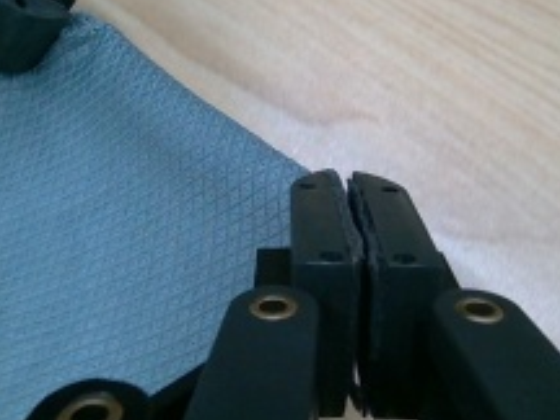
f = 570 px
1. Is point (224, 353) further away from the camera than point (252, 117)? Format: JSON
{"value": false}
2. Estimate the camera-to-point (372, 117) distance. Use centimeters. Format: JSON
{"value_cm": 15.1}
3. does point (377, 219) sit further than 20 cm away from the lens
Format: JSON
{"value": false}
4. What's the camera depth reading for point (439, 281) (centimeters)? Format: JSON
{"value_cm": 7.5}
